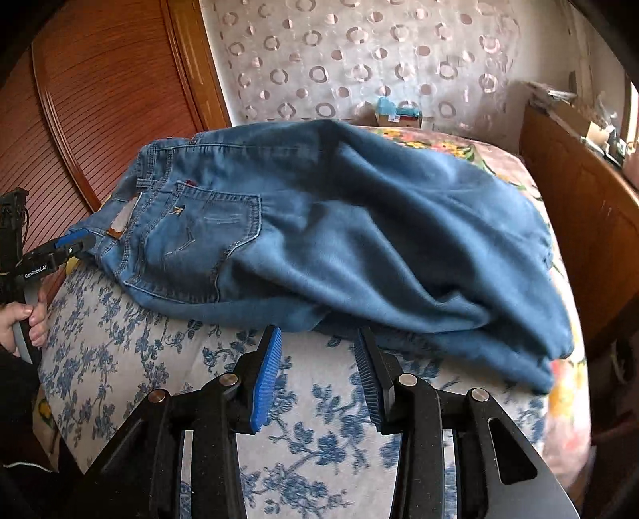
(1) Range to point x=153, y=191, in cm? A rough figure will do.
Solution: 27 centimetres
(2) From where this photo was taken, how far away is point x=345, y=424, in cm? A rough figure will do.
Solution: 14 centimetres
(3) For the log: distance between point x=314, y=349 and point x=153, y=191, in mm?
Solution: 290 millimetres
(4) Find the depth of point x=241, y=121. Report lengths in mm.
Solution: 1820 millimetres
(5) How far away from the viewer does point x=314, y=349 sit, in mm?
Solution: 176 millimetres
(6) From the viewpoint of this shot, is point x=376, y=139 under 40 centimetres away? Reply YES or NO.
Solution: YES
